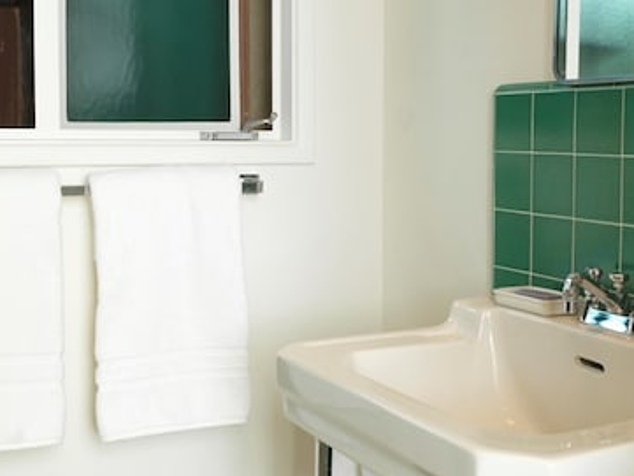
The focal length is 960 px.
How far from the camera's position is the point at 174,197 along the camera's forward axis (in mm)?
1757

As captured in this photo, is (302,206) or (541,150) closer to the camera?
(541,150)

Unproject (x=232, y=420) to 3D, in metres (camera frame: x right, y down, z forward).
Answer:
(-0.15, 0.34, 1.81)

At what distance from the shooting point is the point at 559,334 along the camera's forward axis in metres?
1.39

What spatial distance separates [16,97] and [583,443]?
1.27 m

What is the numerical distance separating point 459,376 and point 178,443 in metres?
0.65

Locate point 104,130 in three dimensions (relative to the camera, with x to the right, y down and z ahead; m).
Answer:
(-0.40, -0.20, 1.85)

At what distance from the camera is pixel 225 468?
1.94 metres

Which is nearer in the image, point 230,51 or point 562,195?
point 562,195

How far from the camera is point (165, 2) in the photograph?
190 centimetres

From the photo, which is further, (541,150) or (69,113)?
(69,113)

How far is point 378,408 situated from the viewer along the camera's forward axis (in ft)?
3.70

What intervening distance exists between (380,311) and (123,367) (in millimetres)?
584

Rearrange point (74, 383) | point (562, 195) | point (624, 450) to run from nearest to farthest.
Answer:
point (624, 450)
point (562, 195)
point (74, 383)

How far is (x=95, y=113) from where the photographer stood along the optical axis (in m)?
1.87

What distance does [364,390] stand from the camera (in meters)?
1.18

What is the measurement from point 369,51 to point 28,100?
0.68m

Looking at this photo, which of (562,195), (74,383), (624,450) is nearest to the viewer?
(624,450)

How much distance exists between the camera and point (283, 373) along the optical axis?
1.38 m

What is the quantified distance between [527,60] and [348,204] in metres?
0.55

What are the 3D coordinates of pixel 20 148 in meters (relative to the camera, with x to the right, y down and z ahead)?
(-0.51, -0.16, 1.71)

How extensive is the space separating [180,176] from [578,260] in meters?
0.73

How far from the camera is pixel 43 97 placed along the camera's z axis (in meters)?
1.77
